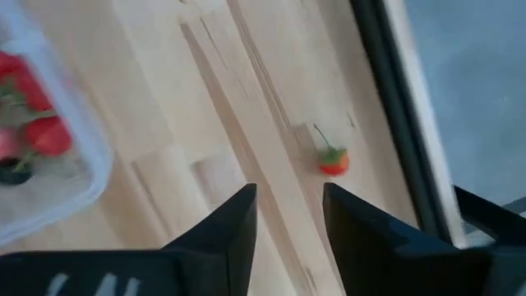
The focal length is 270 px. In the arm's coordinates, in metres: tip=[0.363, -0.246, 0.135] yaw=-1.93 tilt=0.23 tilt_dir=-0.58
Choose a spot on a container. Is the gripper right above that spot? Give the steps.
Container: pixel (46, 164)
Where the gripper would land: (271, 147)
Gap right in the image ≈ -0.201 m
Gap up in the image ≈ -0.013 m
Image right, in the arm's axes = (cos(yaw), sin(yaw)) = (cos(-1.93), sin(-1.93)) = (-0.352, -0.936)
Image up, in the arm's axes = (-sin(yaw), cos(yaw)) = (0.936, -0.352)
Move = gap right * image right + gap up * image up = -0.201 * (-0.352, -0.936) + (-0.013) * (0.936, -0.352) = (0.059, 0.193) m
Target = tip + move = (0.363, -0.246) + (0.059, 0.193) = (0.422, -0.053) m
Length of the move = sqrt(0.059^2 + 0.193^2) = 0.202 m
Lined up (within 0.02 m)? 0.202 >= 0.02, so no
